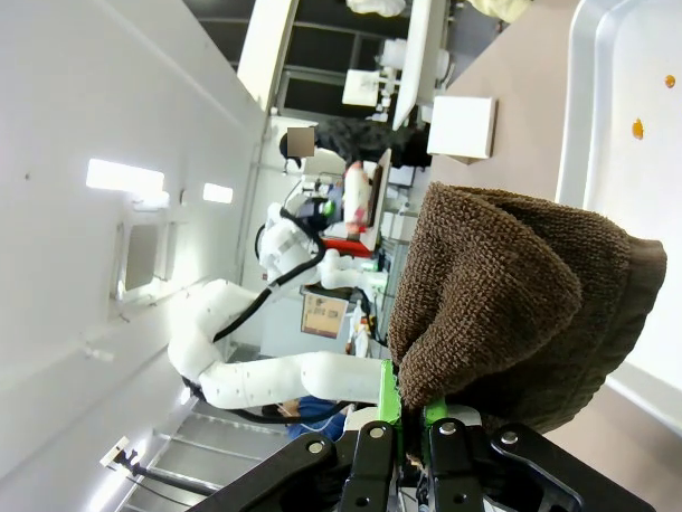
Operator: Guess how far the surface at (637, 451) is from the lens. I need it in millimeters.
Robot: 202 millimeters
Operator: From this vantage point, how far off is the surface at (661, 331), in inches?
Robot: 8.4 inches
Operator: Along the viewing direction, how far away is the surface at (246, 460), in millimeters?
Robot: 3592 millimeters
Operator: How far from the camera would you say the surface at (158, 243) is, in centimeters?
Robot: 319.9 centimeters
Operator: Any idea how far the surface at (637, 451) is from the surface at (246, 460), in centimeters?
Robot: 403.1 centimeters
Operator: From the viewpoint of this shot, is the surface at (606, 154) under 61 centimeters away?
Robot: yes
